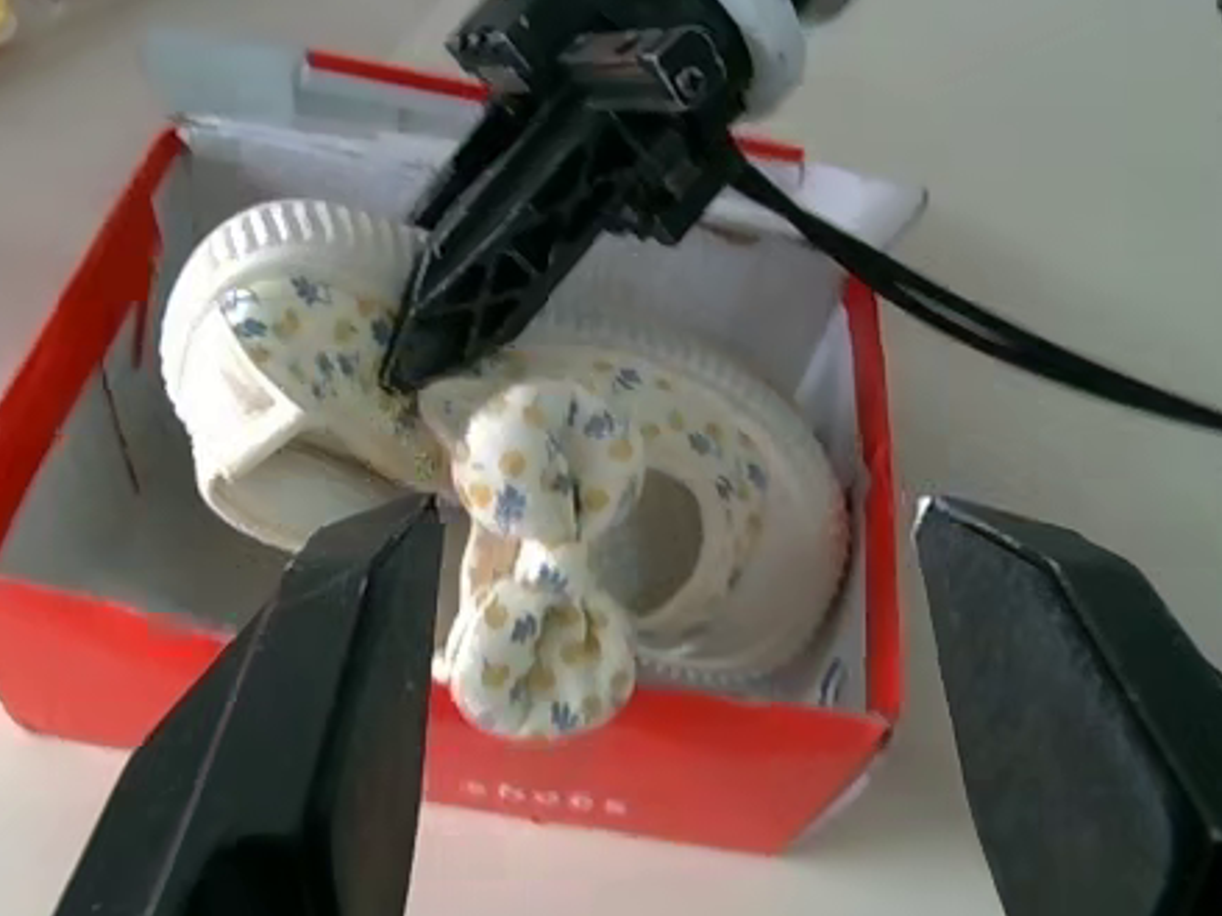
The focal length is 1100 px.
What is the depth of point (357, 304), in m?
0.211
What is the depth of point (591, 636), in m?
0.186
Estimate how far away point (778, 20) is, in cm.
21.0
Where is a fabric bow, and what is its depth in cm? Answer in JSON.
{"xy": [546, 466], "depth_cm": 19.2}
